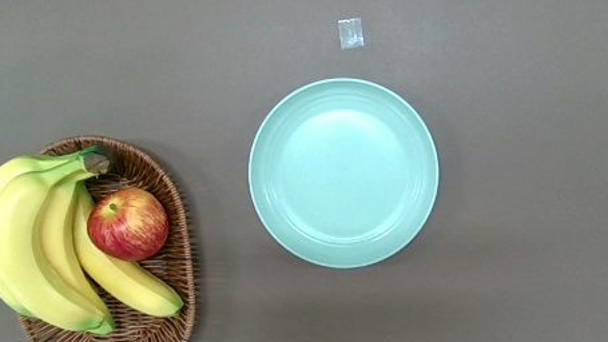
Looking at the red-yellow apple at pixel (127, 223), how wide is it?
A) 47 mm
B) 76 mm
B)
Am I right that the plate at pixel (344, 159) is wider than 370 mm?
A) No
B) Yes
A)
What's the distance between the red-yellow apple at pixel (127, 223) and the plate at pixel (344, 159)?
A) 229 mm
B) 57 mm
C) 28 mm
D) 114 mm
A)
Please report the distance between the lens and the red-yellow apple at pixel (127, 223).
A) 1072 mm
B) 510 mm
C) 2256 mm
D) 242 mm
B)
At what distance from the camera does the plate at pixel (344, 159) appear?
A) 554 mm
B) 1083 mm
A)
